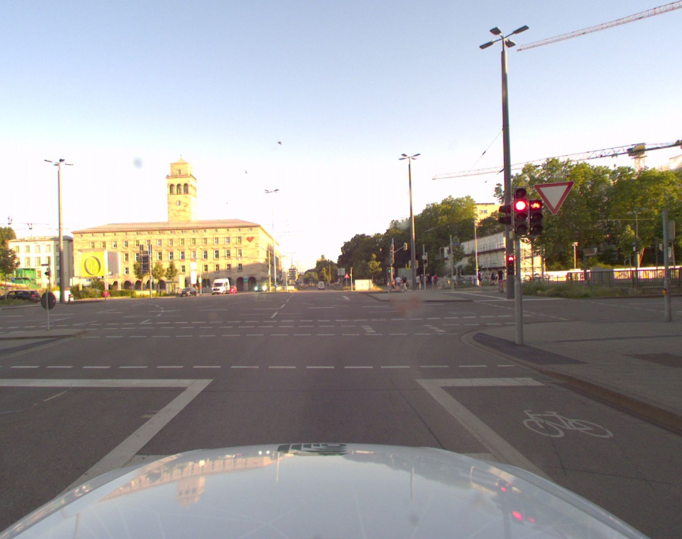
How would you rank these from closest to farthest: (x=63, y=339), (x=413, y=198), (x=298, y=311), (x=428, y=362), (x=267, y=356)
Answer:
(x=428, y=362)
(x=267, y=356)
(x=63, y=339)
(x=298, y=311)
(x=413, y=198)

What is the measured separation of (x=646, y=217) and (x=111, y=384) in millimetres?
81387

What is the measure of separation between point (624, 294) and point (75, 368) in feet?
87.1

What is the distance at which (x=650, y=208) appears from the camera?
70369 mm

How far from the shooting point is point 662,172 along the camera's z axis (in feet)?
232

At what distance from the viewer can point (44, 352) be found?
906 centimetres

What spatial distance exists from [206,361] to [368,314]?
35.1 ft

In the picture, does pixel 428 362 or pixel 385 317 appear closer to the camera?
pixel 428 362

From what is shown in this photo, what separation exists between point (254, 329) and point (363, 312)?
7122 millimetres

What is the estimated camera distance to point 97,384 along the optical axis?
617cm

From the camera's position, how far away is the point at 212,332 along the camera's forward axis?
12.7 meters

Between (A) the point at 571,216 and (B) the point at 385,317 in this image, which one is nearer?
(B) the point at 385,317

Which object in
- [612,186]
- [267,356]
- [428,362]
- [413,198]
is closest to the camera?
[428,362]

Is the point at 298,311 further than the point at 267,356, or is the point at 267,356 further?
the point at 298,311

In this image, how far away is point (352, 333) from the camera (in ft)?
40.8

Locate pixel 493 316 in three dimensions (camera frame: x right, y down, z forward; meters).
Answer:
(5.73, 1.78, 16.72)

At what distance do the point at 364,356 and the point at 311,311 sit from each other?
39.7 ft

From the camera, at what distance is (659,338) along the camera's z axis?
417 inches

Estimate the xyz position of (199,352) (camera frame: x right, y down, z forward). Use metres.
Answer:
(-3.18, 1.83, 9.11)

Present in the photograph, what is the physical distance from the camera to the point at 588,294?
82.4 feet

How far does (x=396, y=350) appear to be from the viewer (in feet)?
31.4

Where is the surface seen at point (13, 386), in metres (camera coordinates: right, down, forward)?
(-5.00, 1.75, 6.00)

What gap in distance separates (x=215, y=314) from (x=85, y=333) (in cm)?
740
